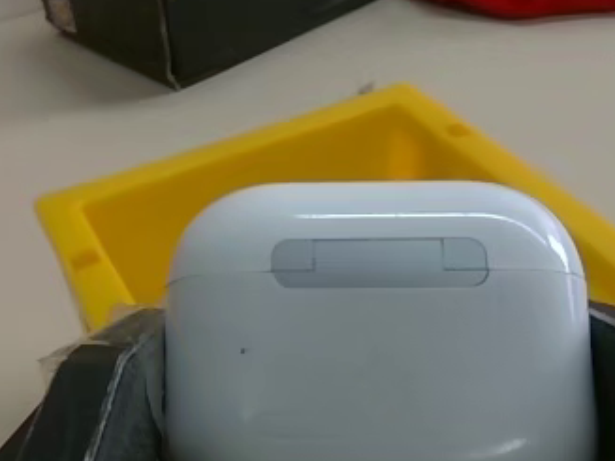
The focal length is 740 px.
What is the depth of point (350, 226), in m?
0.090
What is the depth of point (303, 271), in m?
0.087
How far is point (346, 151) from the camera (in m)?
0.242
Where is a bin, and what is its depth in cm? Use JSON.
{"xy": [123, 224], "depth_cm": 23.1}
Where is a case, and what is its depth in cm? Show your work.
Pixel: (375, 358)
Opposite edges: (166, 365), (591, 365)
Size in the image = 591 - 166 = 425 px
True size ≈ 5.0 cm
Distance from the camera = focal length * true size / size in the image = 740 * 5.0 / 425 = 8.7 cm
